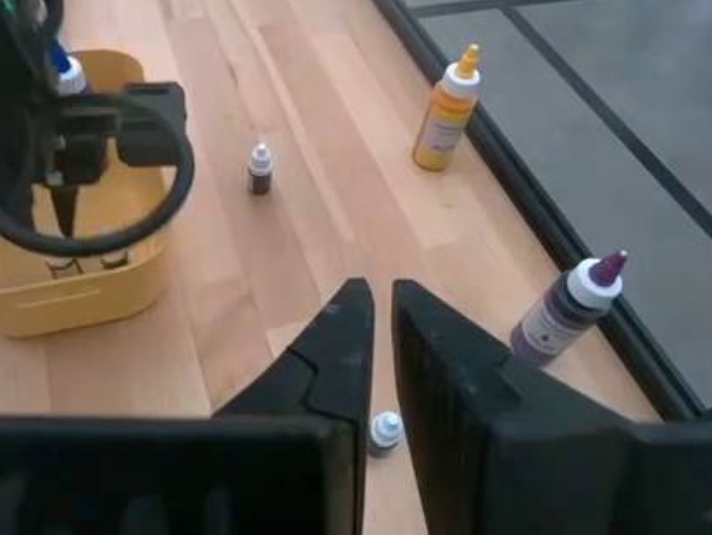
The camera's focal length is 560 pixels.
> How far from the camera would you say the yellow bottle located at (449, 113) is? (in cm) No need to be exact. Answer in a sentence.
Its depth is about 45 centimetres.
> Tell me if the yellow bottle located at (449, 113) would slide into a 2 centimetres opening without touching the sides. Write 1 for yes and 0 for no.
0
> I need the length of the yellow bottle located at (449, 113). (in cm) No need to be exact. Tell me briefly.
around 11 centimetres
